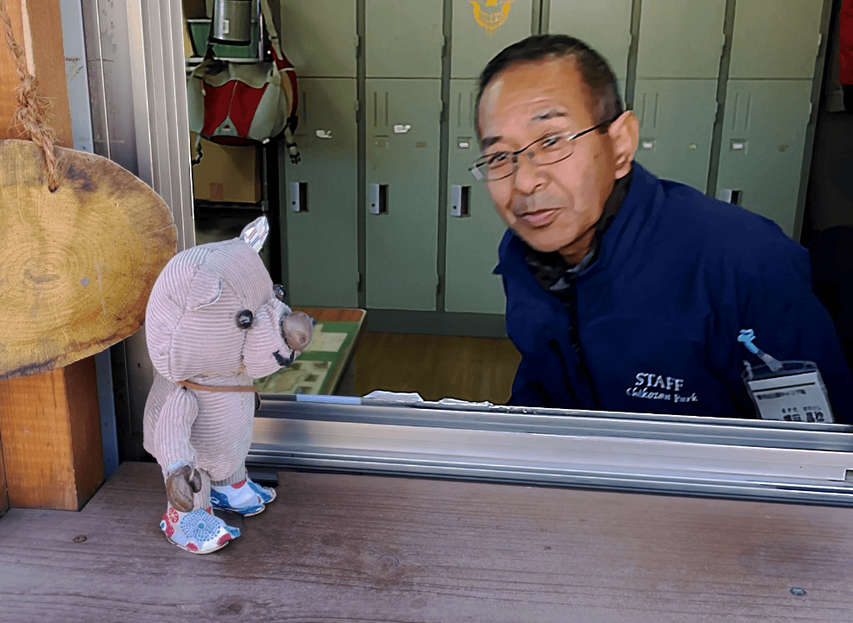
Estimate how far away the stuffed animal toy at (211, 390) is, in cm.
71.2
